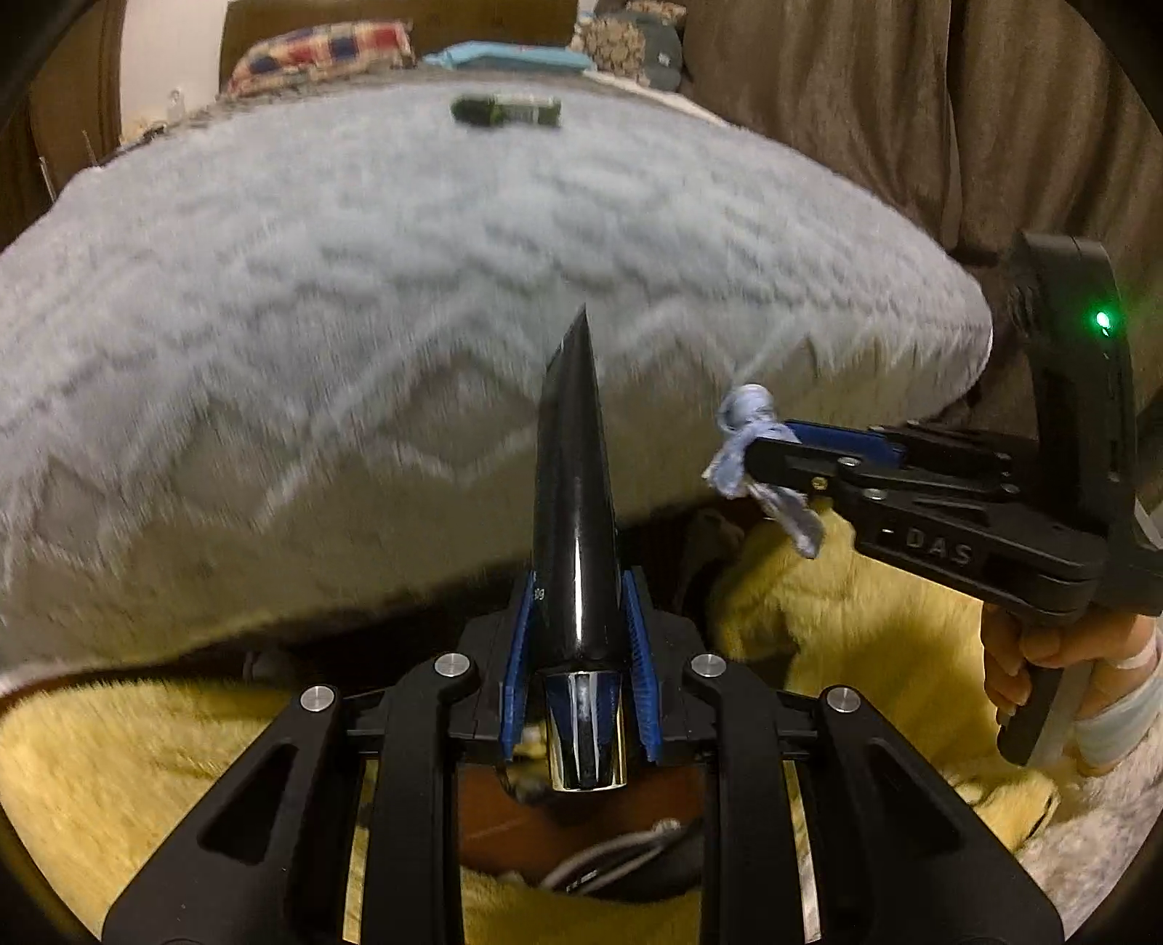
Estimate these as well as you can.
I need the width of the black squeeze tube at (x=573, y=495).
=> roughly 2.1 cm
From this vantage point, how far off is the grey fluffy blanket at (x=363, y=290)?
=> roughly 13.8 cm
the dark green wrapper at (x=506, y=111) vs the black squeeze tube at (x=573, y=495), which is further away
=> the dark green wrapper
